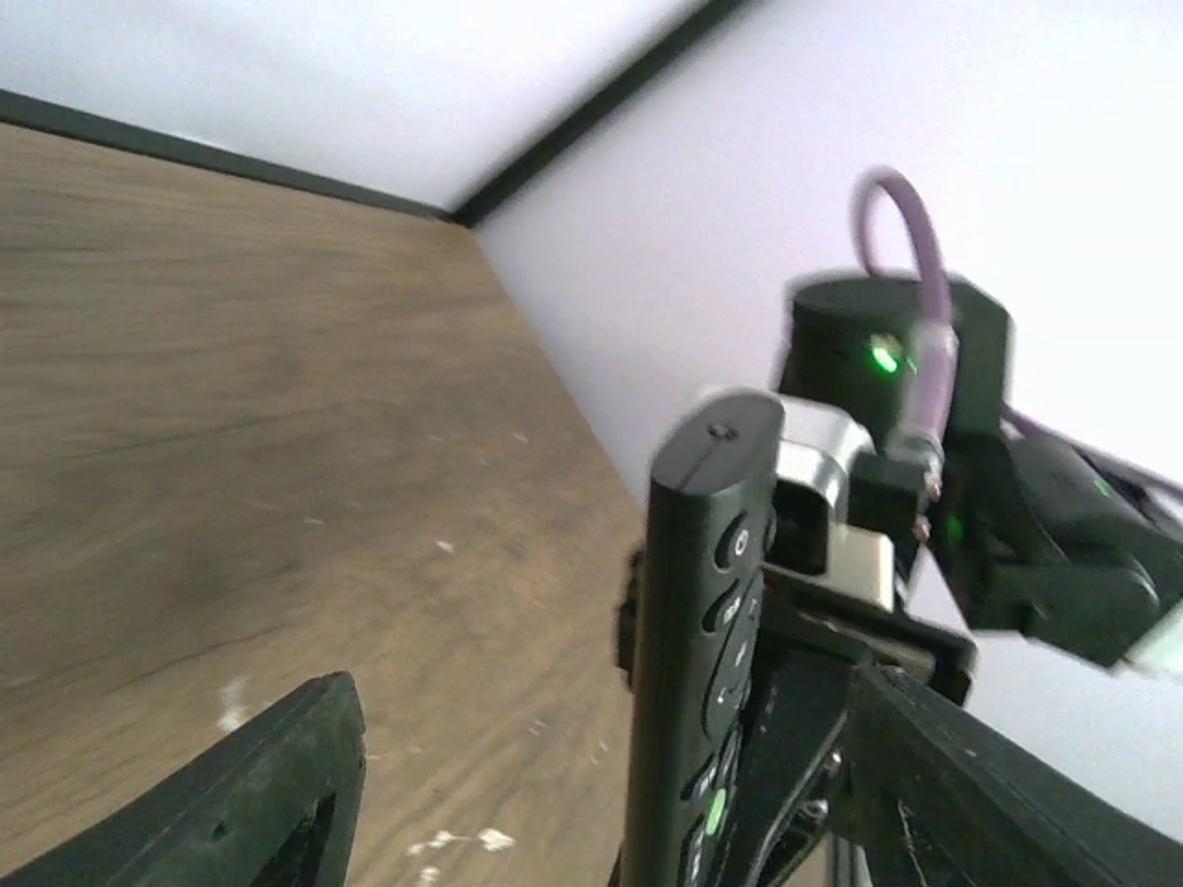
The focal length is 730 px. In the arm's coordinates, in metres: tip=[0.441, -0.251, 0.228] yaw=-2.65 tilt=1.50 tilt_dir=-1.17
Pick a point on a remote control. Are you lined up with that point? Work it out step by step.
Remote control: at (712, 610)
Where the gripper would land if lowered vertically: below the image
Gap right in the image ~ 0.004 m
Gap up in the image ~ 0.012 m
Image right, in the arm's axes = (cos(yaw), sin(yaw)) = (cos(-2.65), sin(-2.65)) = (-0.882, -0.472)
Image up, in the arm's axes = (-sin(yaw), cos(yaw)) = (0.472, -0.882)
Move = gap right * image right + gap up * image up = 0.004 * (-0.882, -0.472) + 0.012 * (0.472, -0.882) = (0.002, -0.012) m
Goal = tip + move = (0.441, -0.251) + (0.002, -0.012) = (0.443, -0.263) m
Distance to move = sqrt(0.002**2 + (-0.012)**2) = 0.012 m
Lined up (within 0.02 m)? 0.012 < 0.02, so yes
